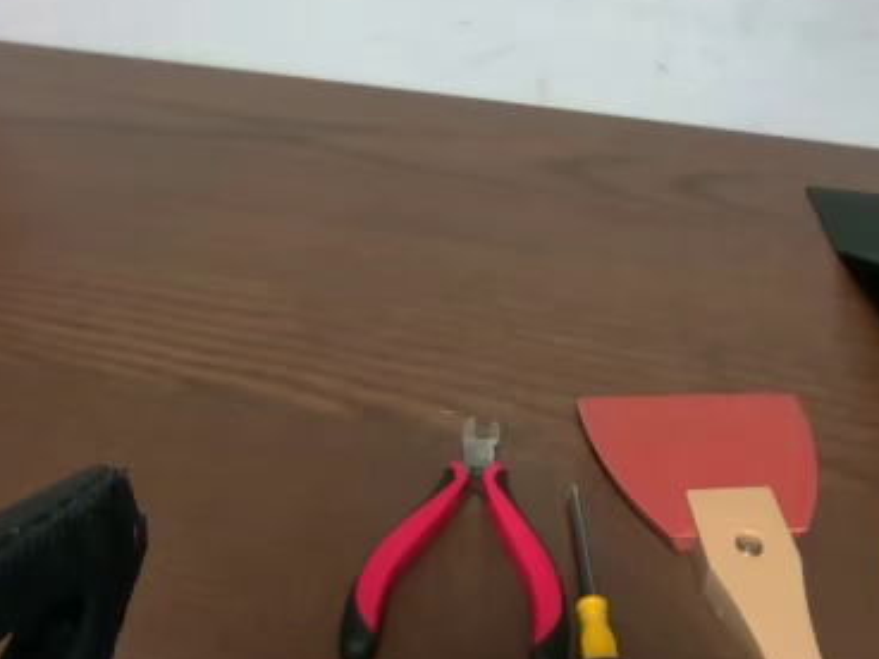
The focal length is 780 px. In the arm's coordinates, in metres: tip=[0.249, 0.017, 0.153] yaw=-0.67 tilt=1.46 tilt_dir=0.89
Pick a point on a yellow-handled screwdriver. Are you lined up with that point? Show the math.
Yellow-handled screwdriver: at (588, 612)
Going straight down, the gripper lands: below the picture
Error right in the picture ≈ 0.034 m
Error up in the picture ≈ 0.086 m
Picture right, in the arm's axes = (cos(yaw), sin(yaw)) = (cos(-0.67), sin(-0.67)) = (0.784, -0.621)
Picture up, in the arm's axes = (-sin(yaw), cos(yaw)) = (0.621, 0.784)
Move = error right × picture right + error up × picture up = 0.034 × (0.784, -0.621) + 0.086 × (0.621, 0.784) = (0.080, 0.046) m
Goal = tip + move = (0.249, 0.017) + (0.080, 0.046) = (0.329, 0.063) m
Distance to move = √(0.080² + 0.046²) = 0.092 m
Lined up (within 0.02 m)? 0.092 ≥ 0.02, so no
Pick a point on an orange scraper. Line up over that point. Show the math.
Orange scraper: at (710, 459)
Going straight down, the gripper lands: below the picture
Error right in the picture ≈ 0.087 m
Error up in the picture ≈ 0.152 m
Picture right, in the arm's axes = (cos(yaw), sin(yaw)) = (cos(-0.67), sin(-0.67)) = (0.784, -0.621)
Picture up, in the arm's axes = (-sin(yaw), cos(yaw)) = (0.621, 0.784)
Move = error right × picture right + error up × picture up = 0.087 × (0.784, -0.621) + 0.152 × (0.621, 0.784) = (0.163, 0.065) m
Goal = tip + move = (0.249, 0.017) + (0.163, 0.065) = (0.412, 0.082) m
Distance to move = √(0.163² + 0.065²) = 0.175 m
Already lined up (within 0.02 m)? 0.175 ≥ 0.02, so no
